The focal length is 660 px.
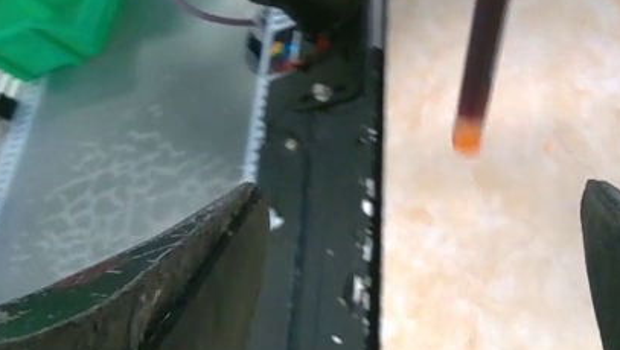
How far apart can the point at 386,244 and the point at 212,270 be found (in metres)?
0.365

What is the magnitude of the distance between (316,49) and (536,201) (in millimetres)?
254

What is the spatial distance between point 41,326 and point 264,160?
1.621ft

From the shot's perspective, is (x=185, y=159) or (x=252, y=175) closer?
(x=252, y=175)

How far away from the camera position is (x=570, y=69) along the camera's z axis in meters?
0.432

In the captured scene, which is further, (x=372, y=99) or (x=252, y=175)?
(x=252, y=175)

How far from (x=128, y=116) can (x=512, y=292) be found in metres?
0.463

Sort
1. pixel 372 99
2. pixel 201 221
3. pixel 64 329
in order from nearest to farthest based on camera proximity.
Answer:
pixel 64 329, pixel 201 221, pixel 372 99

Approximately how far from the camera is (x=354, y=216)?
498 mm

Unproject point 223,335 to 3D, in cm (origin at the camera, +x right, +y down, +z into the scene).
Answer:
(-1.4, 2.8, 12.5)

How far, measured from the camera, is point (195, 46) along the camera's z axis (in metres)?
0.706

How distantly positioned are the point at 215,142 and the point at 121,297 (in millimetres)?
535

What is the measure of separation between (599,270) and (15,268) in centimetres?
68.4

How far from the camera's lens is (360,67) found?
1.790ft

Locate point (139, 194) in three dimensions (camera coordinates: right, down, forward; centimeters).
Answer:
(-15.2, 1.6, 65.4)

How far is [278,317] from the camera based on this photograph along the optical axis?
49.8cm

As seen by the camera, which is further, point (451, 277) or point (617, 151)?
point (451, 277)

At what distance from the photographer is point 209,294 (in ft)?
0.382

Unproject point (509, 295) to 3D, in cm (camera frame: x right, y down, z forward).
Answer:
(12.3, 7.5, 40.1)

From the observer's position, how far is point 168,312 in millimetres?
101

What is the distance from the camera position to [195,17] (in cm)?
73.0

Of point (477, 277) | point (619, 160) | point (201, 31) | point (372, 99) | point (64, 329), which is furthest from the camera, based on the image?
point (201, 31)

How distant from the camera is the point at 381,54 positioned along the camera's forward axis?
0.553 meters
